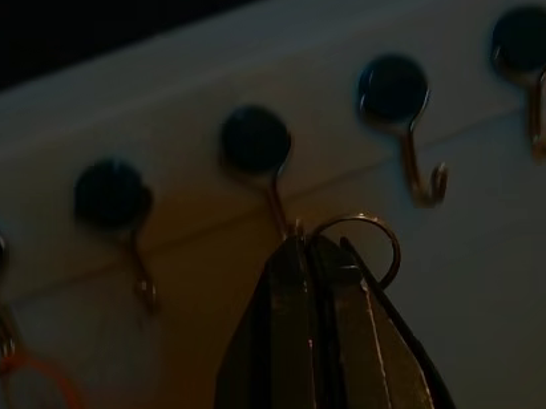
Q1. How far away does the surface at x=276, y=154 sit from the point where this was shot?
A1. The surface at x=276, y=154 sits about 144 mm away.

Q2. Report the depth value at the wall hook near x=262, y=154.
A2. Approximately 143 mm.

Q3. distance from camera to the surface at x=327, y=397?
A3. It's roughly 72 mm from the lens.

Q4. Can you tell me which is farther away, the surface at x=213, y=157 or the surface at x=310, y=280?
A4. The surface at x=213, y=157, I'd say.

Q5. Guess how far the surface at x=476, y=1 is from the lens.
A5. The surface at x=476, y=1 sits about 149 mm away.

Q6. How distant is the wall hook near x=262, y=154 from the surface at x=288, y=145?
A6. Around 8 mm.

